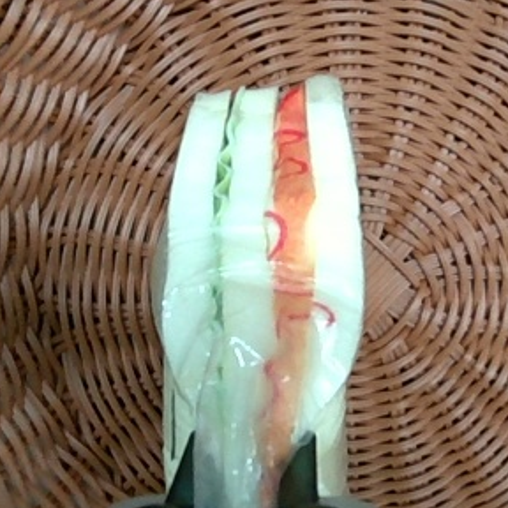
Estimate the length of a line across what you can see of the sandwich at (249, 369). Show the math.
True span: about 4.1 cm
Opposite edges: (166, 369), (351, 369)
Span in pixels = 351 - 166 = 185 px
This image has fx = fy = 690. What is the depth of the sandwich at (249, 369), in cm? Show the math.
Distance = focal length * true span / span in pixels = 690 * 4.1 / 185 = 15.3 cm
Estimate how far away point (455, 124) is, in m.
0.236
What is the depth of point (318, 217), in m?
0.162
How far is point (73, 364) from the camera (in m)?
0.237
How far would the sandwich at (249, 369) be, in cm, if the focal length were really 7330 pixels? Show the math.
Distance = focal length * true span / span in pixels = 7330 * 4.1 / 185 = 162.4 cm
